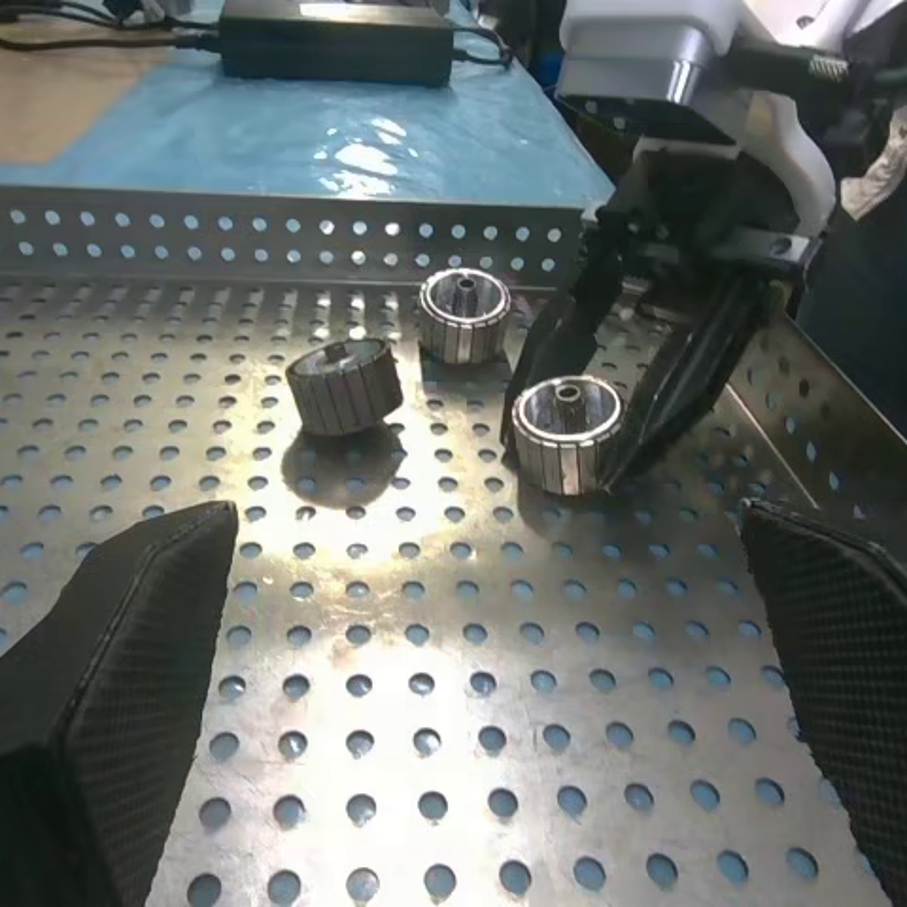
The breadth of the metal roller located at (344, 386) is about 3.5 centimeters.
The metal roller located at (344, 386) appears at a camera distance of 24.1 centimeters.
